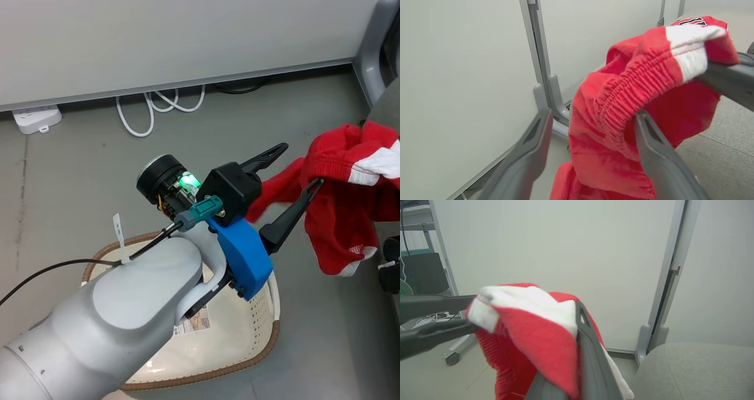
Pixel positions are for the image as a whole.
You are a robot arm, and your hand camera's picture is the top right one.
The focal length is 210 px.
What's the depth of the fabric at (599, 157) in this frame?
14.0 cm
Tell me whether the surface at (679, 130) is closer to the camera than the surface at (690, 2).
Yes
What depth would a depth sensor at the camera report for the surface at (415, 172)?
50.9 cm
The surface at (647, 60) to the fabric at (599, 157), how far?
7.5 cm
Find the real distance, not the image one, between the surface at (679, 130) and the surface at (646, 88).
6.6 cm
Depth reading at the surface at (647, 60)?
9.5 cm
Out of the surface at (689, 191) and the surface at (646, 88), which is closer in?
The surface at (689, 191)
